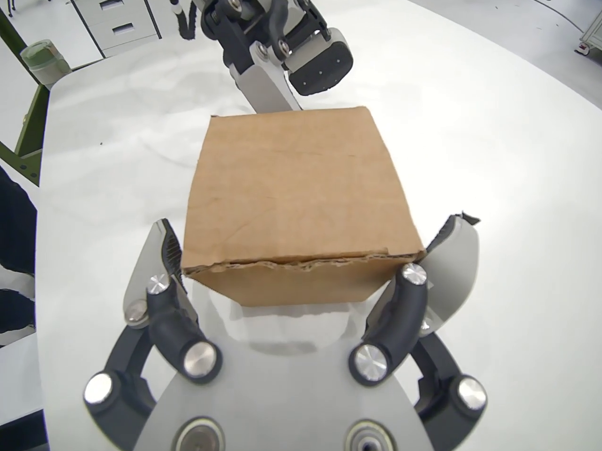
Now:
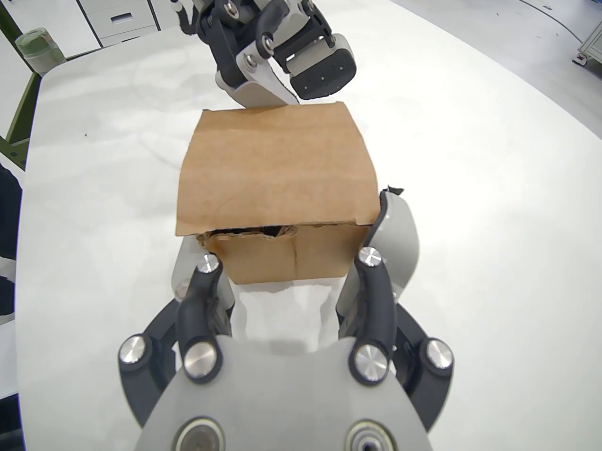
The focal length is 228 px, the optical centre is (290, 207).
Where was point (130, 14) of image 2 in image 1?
[131, 24]
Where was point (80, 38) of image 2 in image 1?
[83, 49]
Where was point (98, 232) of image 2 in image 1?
[113, 241]
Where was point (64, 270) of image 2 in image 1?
[80, 281]
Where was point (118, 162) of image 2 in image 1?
[131, 169]
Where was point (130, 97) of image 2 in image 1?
[139, 104]
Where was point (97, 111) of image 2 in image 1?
[106, 119]
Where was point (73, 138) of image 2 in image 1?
[83, 147]
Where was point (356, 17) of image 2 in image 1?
[361, 14]
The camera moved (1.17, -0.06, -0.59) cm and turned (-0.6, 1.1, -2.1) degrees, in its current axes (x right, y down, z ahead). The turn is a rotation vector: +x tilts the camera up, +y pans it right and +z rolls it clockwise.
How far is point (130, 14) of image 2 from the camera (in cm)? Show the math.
Same point in image 1: (131, 24)
Lens distortion: too large to triangulate
Depth by eye ≈ 125.5 cm
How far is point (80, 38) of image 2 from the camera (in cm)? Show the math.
Same point in image 1: (83, 49)
Lens distortion: too large to triangulate
Depth by eye ≈ 186.5 cm
